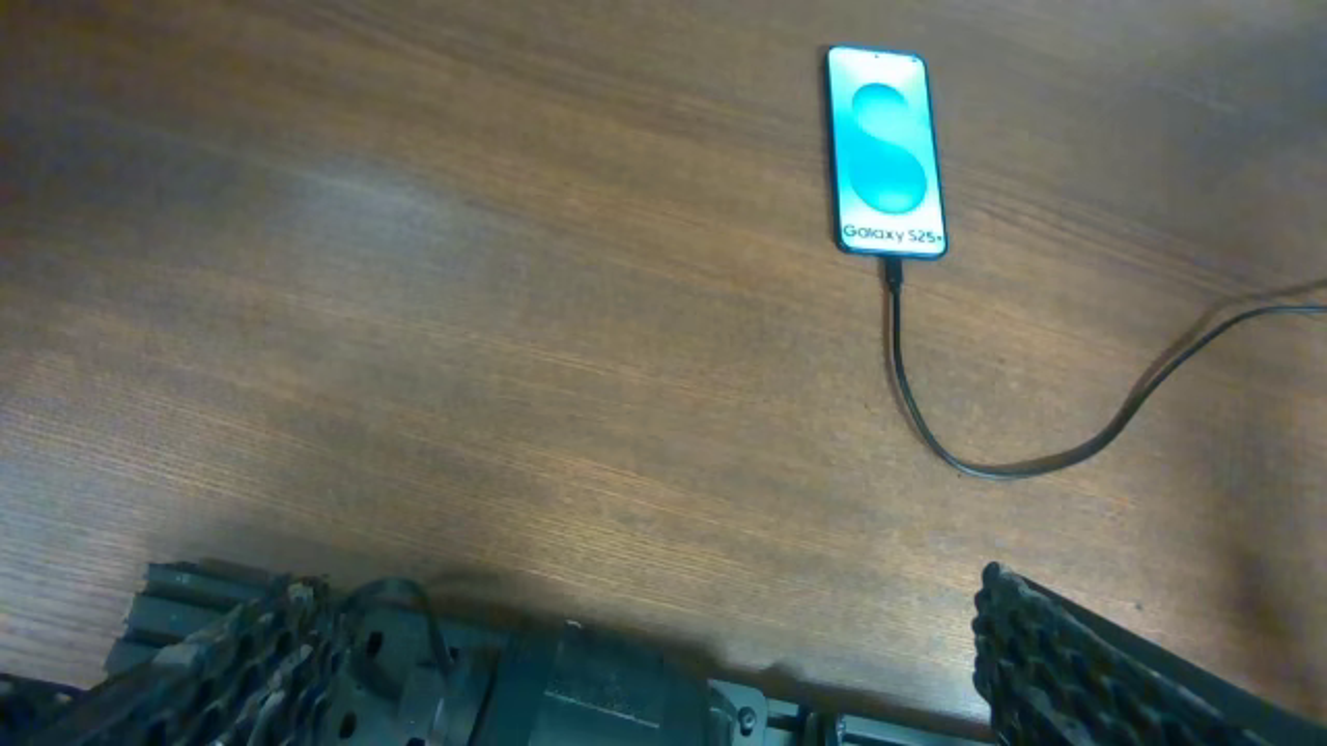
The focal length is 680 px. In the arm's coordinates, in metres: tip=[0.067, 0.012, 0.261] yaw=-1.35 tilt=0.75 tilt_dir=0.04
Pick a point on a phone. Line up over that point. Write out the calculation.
Phone: pixel (882, 131)
Going straight down, the gripper lands at: (574, 579)
Offset right in the picture: about 0.194 m
Offset up in the picture: about 0.295 m
Picture right, in the arm's axes = (cos(yaw), sin(yaw)) = (cos(-1.35), sin(-1.35)) = (0.219, -0.976)
Picture up, in the arm's axes = (-sin(yaw), cos(yaw)) = (0.976, 0.219)
Move = offset right * picture right + offset up * picture up = 0.194 * (0.219, -0.976) + 0.295 * (0.976, 0.219) = (0.330, -0.125) m
New position = tip + move = (0.067, 0.012) + (0.330, -0.125) = (0.397, -0.113) m
Length of the move = sqrt(0.330^2 + (-0.125)^2) = 0.353 m
Lined up already (within 0.02 m)? 0.353 >= 0.02, so no
